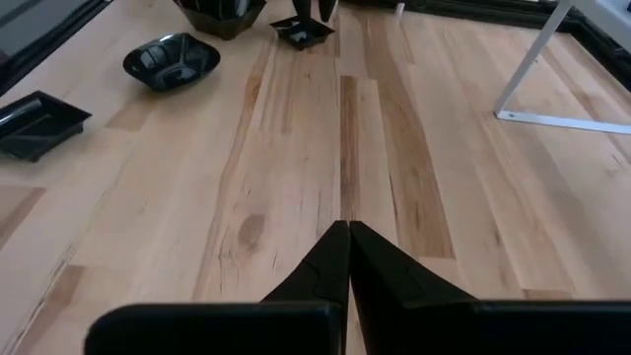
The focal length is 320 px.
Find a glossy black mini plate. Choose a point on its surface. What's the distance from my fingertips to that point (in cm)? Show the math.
Where the fingertips would meet: at (352, 232), depth ≈ 10.9 cm
Glossy black mini plate: at (175, 59), depth ≈ 34.6 cm
Forward = object depth - fingertip depth = 34.6 - 10.9 = 23.7 cm
Right of the fingertips ≈ -17.0 cm
Down from the fingertips ≈ -14.8 cm
Distance = √(forward² + right² + down²) = √(23.7² + (-17.0)² + (-14.8)²) = 32.7 cm
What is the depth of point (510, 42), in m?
0.502
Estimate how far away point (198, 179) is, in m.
0.258
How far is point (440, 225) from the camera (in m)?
0.259
